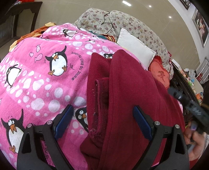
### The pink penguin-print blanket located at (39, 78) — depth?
97 mm

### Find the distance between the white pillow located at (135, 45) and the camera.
573 mm

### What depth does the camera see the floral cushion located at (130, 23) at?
553 mm

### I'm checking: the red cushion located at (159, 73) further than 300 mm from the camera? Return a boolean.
True

